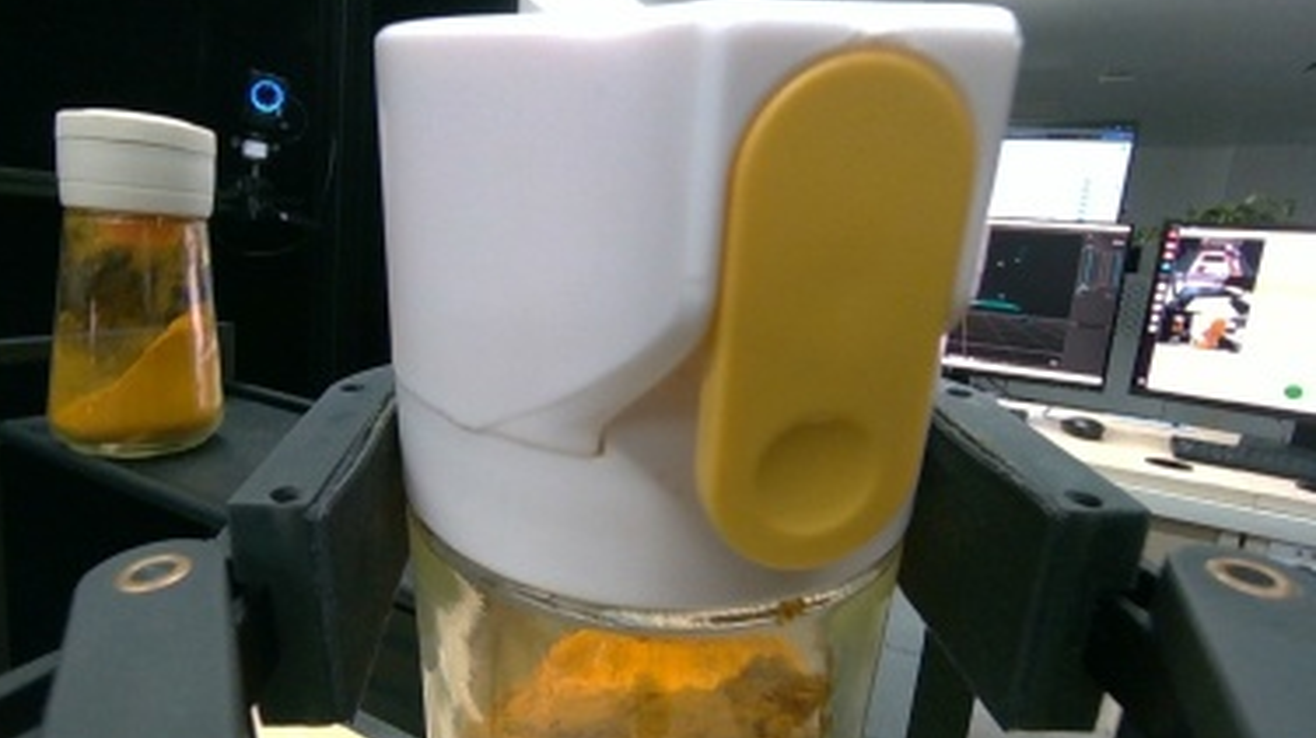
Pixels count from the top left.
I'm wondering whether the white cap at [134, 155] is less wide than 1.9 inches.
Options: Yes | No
Yes
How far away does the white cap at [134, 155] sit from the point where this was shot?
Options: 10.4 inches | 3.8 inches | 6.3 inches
10.4 inches
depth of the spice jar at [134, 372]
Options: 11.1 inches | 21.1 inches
11.1 inches
